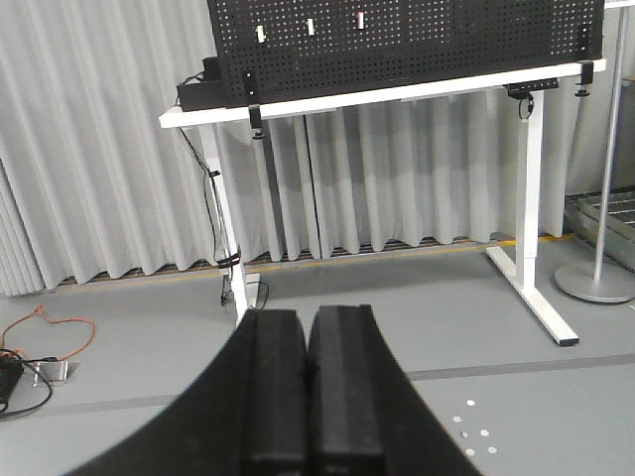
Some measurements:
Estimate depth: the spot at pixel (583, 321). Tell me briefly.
1.60 meters from the camera.
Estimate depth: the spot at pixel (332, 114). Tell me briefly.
1.96 meters from the camera.
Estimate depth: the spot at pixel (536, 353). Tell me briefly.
1.49 meters from the camera.
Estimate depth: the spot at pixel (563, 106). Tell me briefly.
1.97 meters from the camera.
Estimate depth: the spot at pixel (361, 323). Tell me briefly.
0.11 meters from the camera.
